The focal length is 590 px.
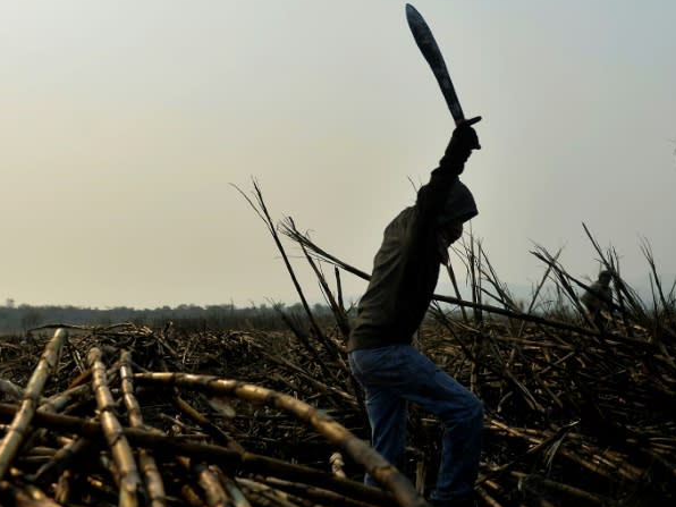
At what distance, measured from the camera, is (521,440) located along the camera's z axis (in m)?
3.40

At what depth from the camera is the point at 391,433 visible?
2.86 m

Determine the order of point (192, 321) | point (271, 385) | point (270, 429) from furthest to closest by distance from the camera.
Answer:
point (192, 321)
point (271, 385)
point (270, 429)

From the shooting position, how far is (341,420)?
389 cm

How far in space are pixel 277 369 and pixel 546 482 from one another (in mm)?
3657

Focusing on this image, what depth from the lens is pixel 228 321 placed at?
22350 millimetres

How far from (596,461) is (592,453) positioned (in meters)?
0.05

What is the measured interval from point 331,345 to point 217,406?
1575 millimetres

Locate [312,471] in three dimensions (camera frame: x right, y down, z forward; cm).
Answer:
(-5, 46, 126)

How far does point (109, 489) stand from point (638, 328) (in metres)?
3.67

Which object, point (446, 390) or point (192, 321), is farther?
point (192, 321)

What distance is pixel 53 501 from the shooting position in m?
1.19

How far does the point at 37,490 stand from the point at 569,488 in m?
2.44

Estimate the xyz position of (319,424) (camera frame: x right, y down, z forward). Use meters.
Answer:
(-0.04, 0.36, 1.25)

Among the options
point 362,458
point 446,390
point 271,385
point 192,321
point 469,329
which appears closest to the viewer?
point 362,458

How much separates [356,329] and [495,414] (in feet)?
4.56

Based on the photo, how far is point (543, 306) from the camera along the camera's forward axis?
4.26 meters

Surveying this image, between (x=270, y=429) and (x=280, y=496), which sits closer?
(x=280, y=496)

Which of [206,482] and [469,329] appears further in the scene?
[469,329]

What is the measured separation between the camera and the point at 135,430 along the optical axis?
4.19ft

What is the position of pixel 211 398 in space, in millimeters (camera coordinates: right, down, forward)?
(-347, 398, 1617)

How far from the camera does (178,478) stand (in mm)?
1341

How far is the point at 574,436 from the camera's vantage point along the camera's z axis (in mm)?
3394
